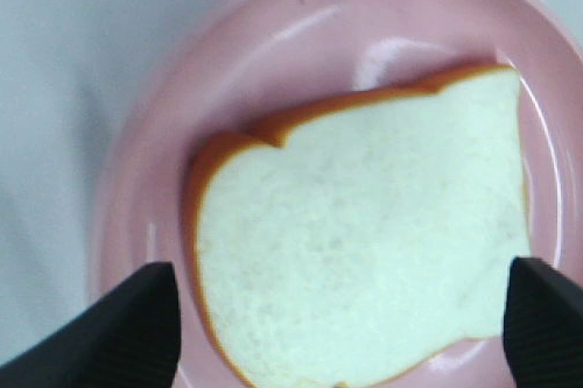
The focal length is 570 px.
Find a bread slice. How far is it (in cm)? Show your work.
Location: (357, 227)
Edge pixels: (338, 97), (398, 374)
Size in the image = sqrt((398 - 338)^2 + (374 - 97)^2) = 283 px
Physical size ≈ 10.3 cm
Depth = focal length * physical size / size in the image = 570 * 10.3 / 283 = 20.7 cm
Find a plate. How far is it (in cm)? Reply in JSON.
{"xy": [359, 18], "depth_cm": 20.5}
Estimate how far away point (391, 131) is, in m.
0.197
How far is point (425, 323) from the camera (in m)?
0.212
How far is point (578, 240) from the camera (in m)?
0.249
